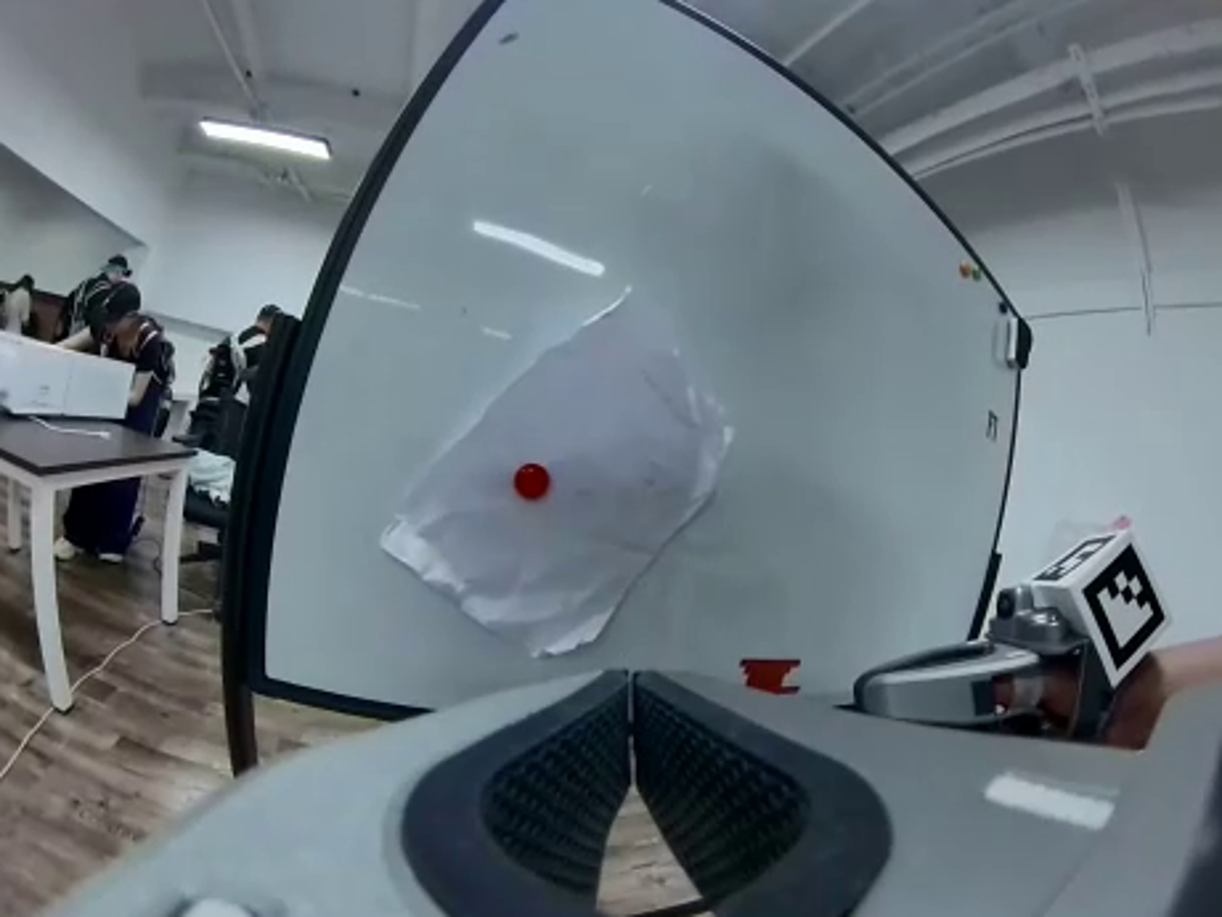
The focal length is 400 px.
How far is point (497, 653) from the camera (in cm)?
34.5
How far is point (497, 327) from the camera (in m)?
0.322
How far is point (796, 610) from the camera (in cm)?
47.9
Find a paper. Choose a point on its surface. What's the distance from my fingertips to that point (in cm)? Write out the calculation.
Where the fingertips would meet: at (657, 663), depth: about 11.0 cm
Paper: at (568, 478), depth: about 35.4 cm
Forward = object depth - fingertip depth = 35.4 - 11.0 = 24.4 cm
Right of the fingertips: about -6.3 cm
Down from the fingertips: about -5.5 cm
Straight-line distance = sqrt(forward^2 + right^2 + down^2) = sqrt(24.4^2 + (-6.3)^2 + (-5.5)^2) = 25.8 cm
